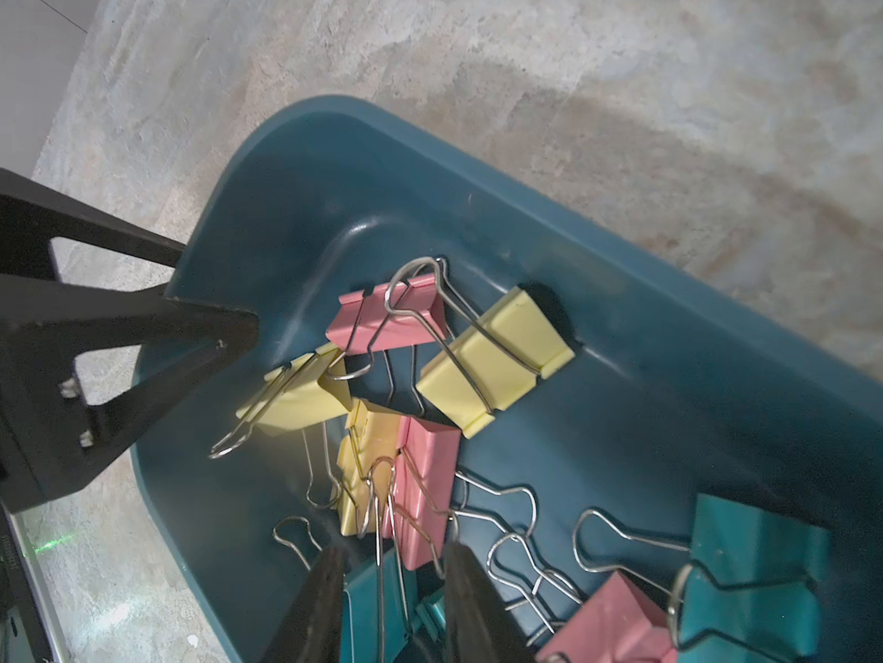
Q1. Relative to my gripper, is the pink binder clip near x=426, y=458 on the left or the right?
A1. right

Q2. Which direction and how far sideways to align the fingertips with the yellow binder clip near x=508, y=350?
A2. 1.6 inches to the right

Q3. Do the fingers need to come up or go down in the wrist cam's view to aim at the yellow binder clip near x=508, y=350?
A3. up

